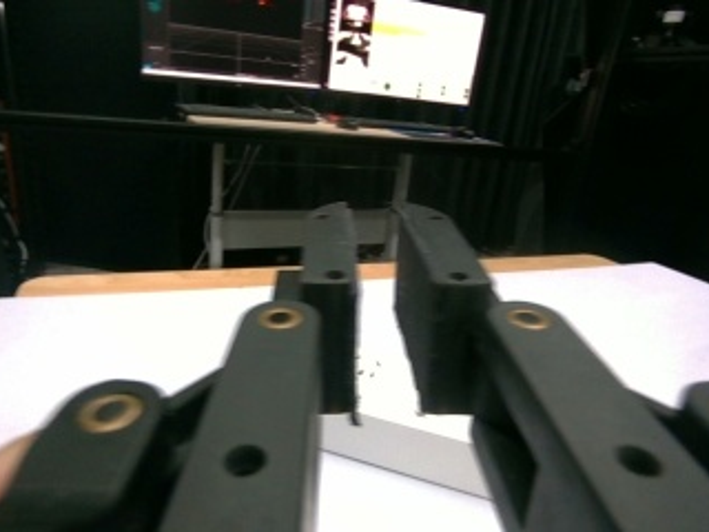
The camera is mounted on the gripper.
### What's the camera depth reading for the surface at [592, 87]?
Approximately 1.40 metres

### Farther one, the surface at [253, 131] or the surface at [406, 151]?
The surface at [406, 151]

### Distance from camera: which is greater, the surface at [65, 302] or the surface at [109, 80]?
The surface at [109, 80]

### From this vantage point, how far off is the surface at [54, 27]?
Approximately 1.65 metres

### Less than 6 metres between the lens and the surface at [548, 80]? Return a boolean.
True

